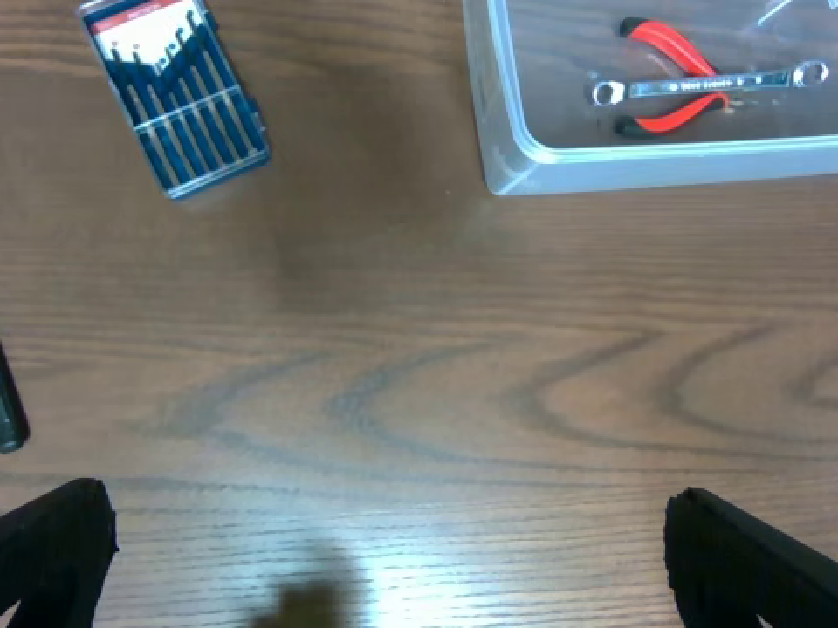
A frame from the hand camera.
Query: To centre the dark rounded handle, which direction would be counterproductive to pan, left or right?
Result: Right
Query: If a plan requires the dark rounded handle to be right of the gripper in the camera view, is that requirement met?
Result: No
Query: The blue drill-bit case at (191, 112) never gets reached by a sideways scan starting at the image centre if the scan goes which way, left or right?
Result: Right
